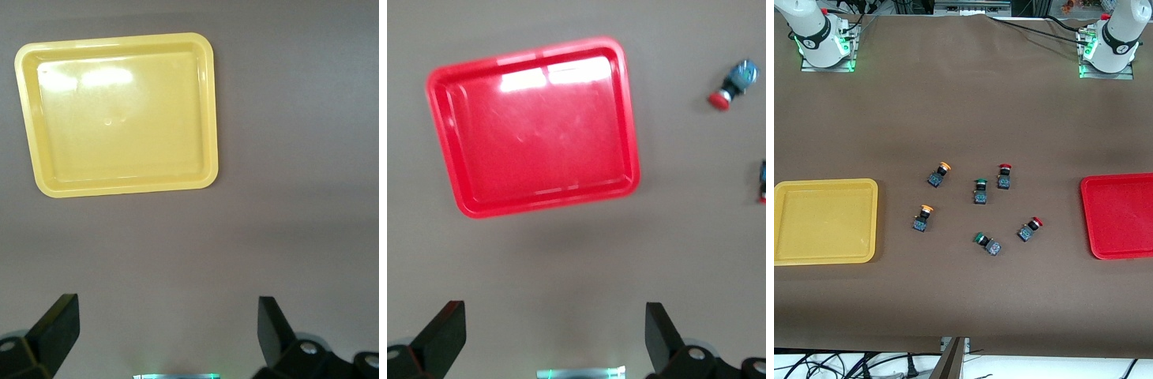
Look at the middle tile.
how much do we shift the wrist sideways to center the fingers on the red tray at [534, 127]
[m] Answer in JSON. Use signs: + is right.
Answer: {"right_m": -0.064}
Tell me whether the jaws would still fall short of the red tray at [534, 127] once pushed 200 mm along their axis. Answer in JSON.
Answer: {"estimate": true}
